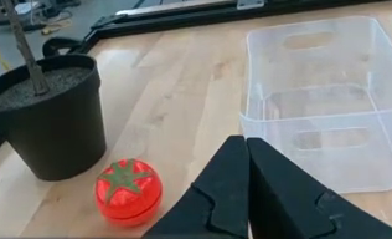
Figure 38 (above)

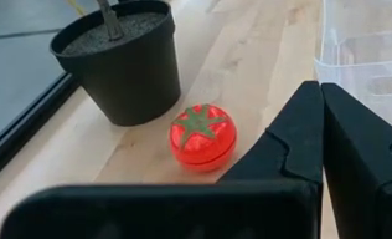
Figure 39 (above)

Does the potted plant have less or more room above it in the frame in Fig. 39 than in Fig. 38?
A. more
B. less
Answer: B
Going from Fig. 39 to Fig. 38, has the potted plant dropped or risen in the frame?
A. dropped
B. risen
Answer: A
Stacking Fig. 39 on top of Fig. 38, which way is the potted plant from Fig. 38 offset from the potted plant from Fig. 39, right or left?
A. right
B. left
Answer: B
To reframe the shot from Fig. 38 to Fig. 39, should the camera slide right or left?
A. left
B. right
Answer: A
